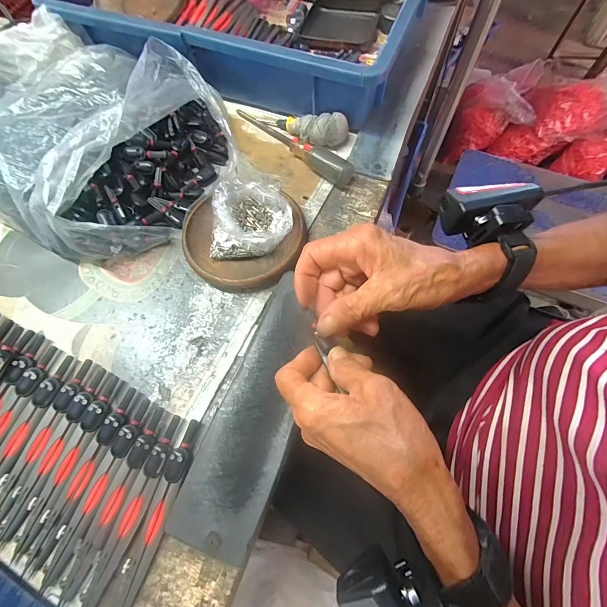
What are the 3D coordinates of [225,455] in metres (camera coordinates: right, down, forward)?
(-0.057, 0.111, 0.239)

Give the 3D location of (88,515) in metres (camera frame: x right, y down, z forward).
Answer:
(-0.150, 0.148, 0.229)

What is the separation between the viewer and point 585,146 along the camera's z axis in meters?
1.018

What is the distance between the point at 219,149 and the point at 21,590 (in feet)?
1.317

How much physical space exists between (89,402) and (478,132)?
1288 millimetres

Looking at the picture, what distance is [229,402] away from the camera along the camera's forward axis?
0.253 metres

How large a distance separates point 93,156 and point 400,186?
0.894 metres

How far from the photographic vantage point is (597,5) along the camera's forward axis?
1.437 metres

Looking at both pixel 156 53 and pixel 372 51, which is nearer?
pixel 156 53

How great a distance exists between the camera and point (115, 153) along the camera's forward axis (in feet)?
1.080

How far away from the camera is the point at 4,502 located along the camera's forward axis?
0.237 metres

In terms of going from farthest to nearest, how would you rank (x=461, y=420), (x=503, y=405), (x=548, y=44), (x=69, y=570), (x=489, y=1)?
1. (x=548, y=44)
2. (x=489, y=1)
3. (x=461, y=420)
4. (x=503, y=405)
5. (x=69, y=570)

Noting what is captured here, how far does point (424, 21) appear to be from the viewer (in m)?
0.443

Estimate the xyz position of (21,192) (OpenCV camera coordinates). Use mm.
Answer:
(-251, -98, 292)

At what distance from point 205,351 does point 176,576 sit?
6.11 inches

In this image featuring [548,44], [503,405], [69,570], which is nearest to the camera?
[69,570]

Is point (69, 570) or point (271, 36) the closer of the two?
point (69, 570)

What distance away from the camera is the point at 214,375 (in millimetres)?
275

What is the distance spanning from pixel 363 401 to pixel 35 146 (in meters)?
0.369

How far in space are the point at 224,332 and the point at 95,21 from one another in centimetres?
38.4

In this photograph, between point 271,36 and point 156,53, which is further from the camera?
point 271,36

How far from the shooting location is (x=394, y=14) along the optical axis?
41.8 centimetres

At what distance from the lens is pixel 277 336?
0.903 feet
